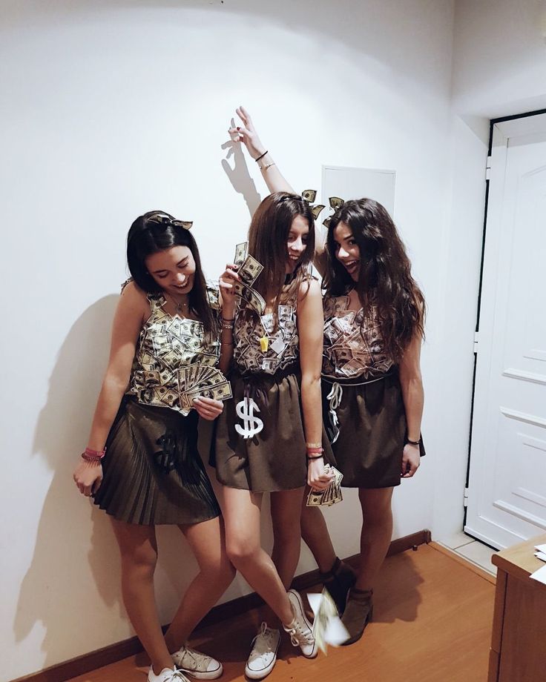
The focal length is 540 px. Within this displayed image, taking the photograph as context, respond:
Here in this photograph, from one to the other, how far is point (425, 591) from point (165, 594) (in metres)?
1.16

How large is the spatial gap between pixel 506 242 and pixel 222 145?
1474 millimetres

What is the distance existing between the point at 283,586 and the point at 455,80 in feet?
7.65

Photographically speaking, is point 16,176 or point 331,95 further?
point 331,95

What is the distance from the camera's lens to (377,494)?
84.9 inches

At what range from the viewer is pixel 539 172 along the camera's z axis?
2449 millimetres

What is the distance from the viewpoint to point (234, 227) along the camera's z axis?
2.07 meters

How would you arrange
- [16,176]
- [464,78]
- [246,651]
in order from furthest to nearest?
[464,78] > [246,651] > [16,176]

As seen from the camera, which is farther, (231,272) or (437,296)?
(437,296)

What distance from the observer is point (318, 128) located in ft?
7.22

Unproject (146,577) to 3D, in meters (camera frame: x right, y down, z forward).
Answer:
(-0.43, 0.80, 1.85)

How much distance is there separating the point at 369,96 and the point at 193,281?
3.92 ft

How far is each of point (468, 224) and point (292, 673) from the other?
2113mm

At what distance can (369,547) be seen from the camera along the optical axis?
7.22 ft

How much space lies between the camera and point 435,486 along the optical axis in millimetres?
2840

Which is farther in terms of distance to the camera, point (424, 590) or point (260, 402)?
point (424, 590)

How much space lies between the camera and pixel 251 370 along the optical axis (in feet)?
6.08

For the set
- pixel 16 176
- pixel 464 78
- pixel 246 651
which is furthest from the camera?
pixel 464 78

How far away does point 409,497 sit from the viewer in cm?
276

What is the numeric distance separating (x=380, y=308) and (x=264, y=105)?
0.88m

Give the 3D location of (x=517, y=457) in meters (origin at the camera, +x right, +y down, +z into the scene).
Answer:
(1.19, 0.57, 2.65)

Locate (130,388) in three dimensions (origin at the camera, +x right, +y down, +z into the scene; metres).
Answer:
(-0.47, 0.16, 1.81)

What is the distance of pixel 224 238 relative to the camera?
2.06 m
